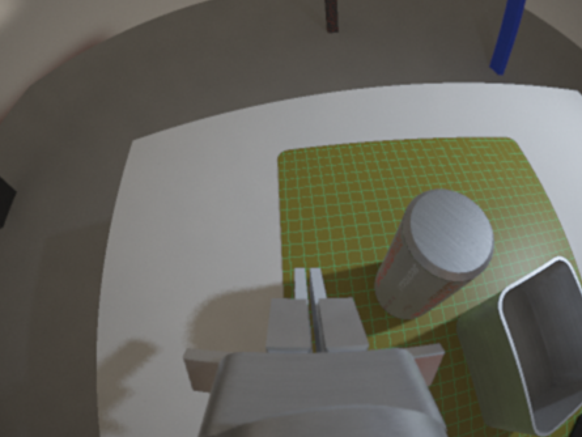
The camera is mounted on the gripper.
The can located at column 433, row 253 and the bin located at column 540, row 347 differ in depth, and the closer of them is the can.
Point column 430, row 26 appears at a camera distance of 1.89m.
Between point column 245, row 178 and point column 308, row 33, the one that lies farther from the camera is point column 308, row 33.
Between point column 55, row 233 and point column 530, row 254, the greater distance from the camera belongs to point column 55, row 233.
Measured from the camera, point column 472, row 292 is 0.24m away.
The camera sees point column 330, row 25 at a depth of 1.80m.
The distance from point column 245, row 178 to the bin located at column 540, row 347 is 0.41m.
